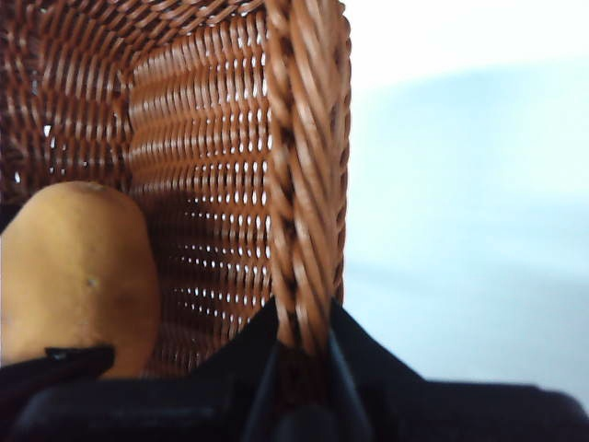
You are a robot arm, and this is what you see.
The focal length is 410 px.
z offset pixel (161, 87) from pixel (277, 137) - 11.8 centimetres.
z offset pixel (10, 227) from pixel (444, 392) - 11.8 centimetres.
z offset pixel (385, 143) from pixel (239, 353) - 25.6 centimetres.
